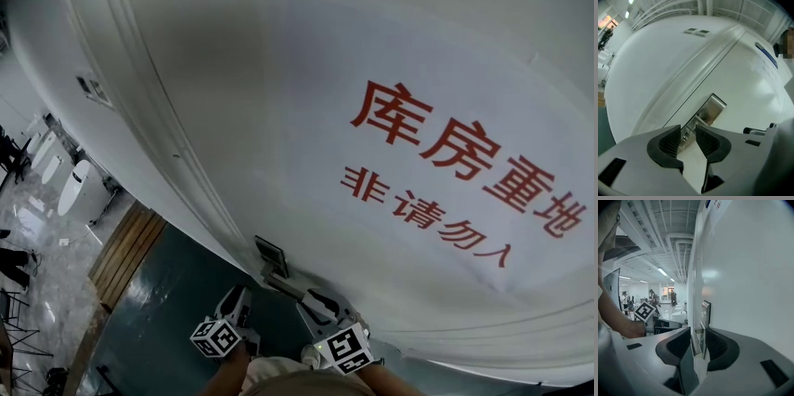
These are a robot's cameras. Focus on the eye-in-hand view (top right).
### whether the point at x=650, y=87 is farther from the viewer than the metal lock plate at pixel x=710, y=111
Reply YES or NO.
YES

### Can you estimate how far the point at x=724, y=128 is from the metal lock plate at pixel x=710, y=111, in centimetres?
9.0 cm

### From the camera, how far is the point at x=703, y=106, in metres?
0.202 m

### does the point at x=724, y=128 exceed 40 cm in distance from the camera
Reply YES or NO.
NO

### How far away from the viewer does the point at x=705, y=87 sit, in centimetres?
22.2 cm

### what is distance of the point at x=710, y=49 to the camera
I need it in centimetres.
22.5 cm

